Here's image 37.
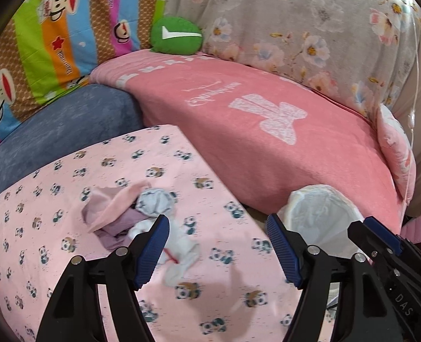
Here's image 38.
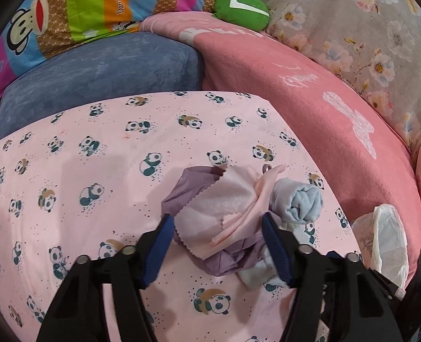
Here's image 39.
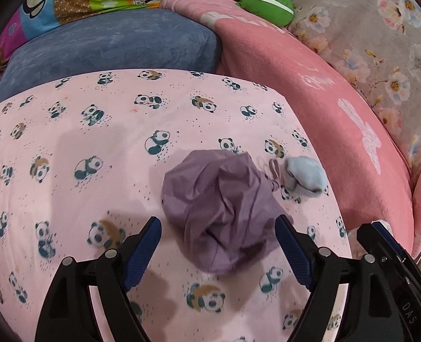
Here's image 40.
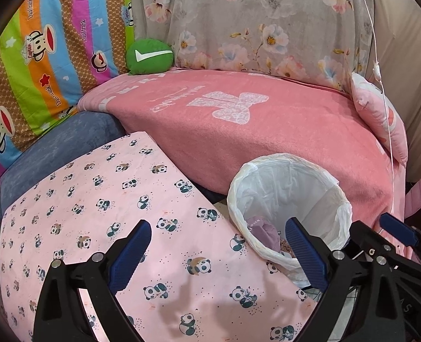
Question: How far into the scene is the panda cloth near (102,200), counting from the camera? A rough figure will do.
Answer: 0.30 m

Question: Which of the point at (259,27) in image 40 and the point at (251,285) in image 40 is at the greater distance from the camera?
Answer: The point at (259,27) in image 40

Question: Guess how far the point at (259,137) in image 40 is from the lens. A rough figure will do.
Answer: 0.38 m

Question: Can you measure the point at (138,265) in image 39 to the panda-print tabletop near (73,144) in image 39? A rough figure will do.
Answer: 0.15 m

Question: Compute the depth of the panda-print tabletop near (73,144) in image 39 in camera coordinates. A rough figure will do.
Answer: 0.14 m

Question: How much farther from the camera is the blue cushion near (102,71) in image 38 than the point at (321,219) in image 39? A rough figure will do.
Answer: 0.11 m

